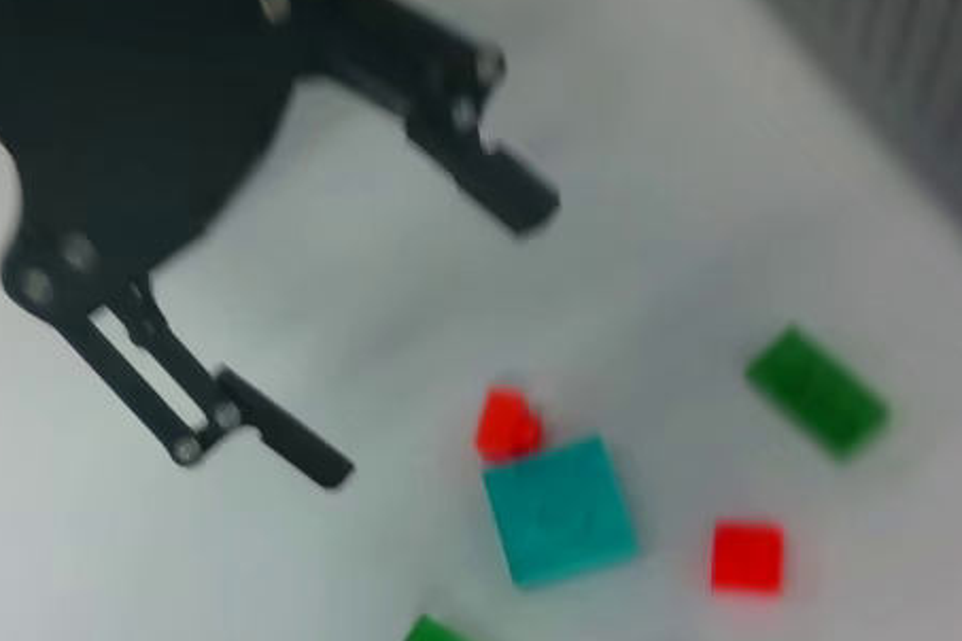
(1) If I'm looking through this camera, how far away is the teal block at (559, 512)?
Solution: 31.9 centimetres, roughly.
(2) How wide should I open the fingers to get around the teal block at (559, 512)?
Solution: About 3.2 centimetres.
